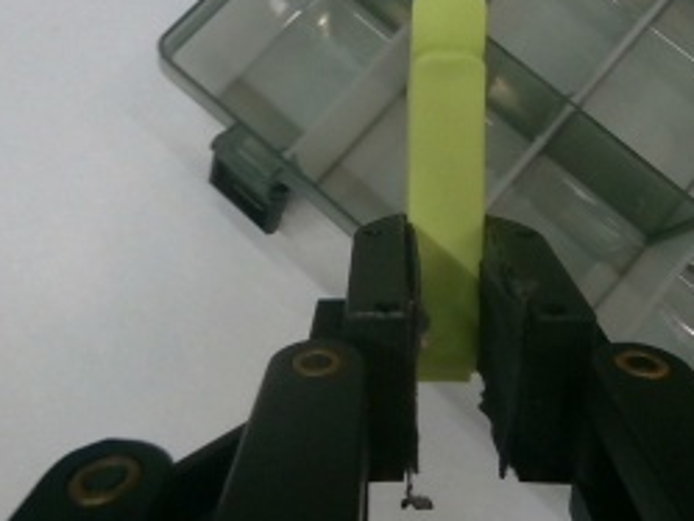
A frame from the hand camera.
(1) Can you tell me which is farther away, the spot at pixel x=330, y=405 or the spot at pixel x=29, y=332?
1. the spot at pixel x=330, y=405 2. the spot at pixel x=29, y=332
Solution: 2
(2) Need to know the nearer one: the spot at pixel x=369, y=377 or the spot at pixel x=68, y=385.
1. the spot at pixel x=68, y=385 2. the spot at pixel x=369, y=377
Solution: 2
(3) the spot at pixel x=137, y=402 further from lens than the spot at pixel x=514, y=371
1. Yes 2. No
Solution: 1
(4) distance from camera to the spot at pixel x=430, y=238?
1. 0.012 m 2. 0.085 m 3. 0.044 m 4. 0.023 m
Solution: 2
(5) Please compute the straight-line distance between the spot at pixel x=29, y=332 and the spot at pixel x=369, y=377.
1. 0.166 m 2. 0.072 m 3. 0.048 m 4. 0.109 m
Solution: 1
